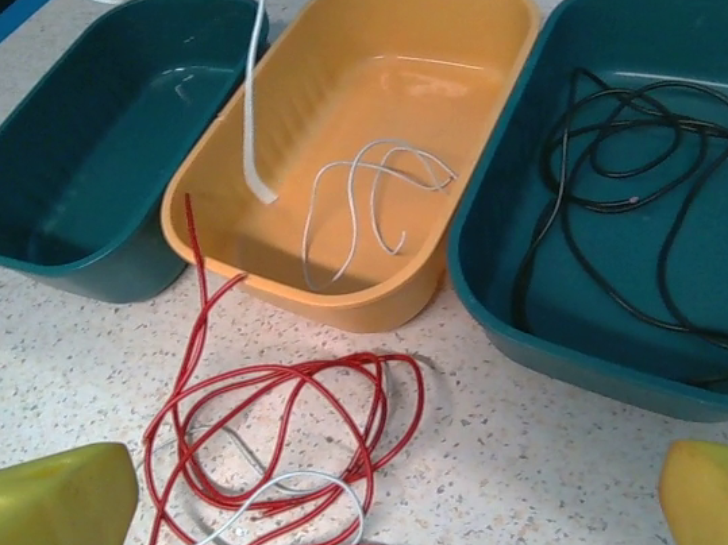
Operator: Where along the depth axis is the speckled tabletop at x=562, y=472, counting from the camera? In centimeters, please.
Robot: I'd say 24.1 centimeters.
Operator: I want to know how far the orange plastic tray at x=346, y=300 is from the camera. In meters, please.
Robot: I'd estimate 0.239 meters.
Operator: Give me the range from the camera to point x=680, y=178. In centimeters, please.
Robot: Estimated at 28.7 centimeters.
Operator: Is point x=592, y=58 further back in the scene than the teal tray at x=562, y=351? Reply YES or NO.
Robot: YES.
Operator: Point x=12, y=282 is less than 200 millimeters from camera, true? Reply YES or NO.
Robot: NO.
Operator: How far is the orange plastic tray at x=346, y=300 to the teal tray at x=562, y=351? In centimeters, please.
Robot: approx 9.4 centimeters
